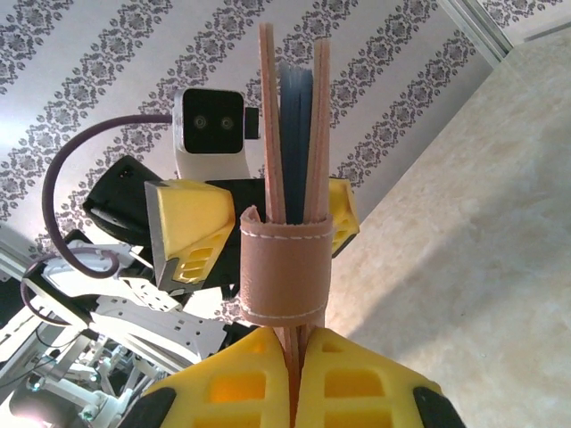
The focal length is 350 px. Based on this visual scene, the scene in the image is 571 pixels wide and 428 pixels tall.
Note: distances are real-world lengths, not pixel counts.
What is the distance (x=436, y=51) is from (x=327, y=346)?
0.867 metres

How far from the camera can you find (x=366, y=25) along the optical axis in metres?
0.747

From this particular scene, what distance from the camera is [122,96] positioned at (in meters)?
0.701

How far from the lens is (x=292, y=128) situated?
0.082 m

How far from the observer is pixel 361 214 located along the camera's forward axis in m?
0.814

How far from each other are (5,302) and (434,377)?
0.896 m

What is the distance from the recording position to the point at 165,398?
0.060 m

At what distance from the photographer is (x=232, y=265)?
0.732 ft

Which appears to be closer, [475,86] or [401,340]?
[401,340]

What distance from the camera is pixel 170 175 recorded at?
73.9cm

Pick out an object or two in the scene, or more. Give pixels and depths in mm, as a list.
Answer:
- snap strap [284,268]: 79 mm

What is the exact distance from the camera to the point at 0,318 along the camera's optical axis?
2.585ft

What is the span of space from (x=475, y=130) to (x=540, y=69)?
137 millimetres

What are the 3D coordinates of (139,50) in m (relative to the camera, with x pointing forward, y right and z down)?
(0.689, -0.289, -0.332)

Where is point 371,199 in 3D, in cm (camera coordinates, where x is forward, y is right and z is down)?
(82.0, 20.0, -4.3)

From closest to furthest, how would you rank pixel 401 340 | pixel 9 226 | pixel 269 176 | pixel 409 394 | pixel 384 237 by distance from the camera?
pixel 409 394 → pixel 269 176 → pixel 401 340 → pixel 384 237 → pixel 9 226

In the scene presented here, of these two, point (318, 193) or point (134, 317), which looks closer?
point (318, 193)

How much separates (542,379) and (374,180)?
22.33 inches
